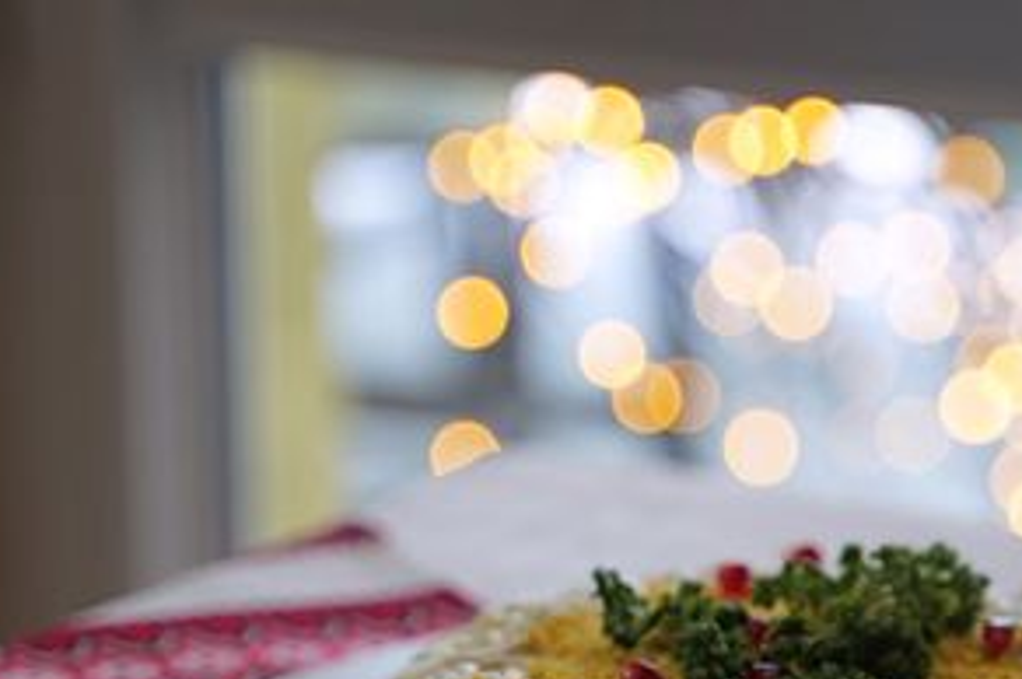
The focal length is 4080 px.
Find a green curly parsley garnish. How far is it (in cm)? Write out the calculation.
Location: (806, 631)
Endpoints: (617, 645), (978, 617)
Span in the image = √((978 − 617)² + (645 − 617)²) = 362 px
Actual span ≈ 8.5 cm
Depth = focal length × actual span ÷ span in the image = 4080 × 8.5 ÷ 362 = 95.8 cm
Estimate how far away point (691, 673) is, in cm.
95.1
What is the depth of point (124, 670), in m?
1.096
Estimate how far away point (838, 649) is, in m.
0.952
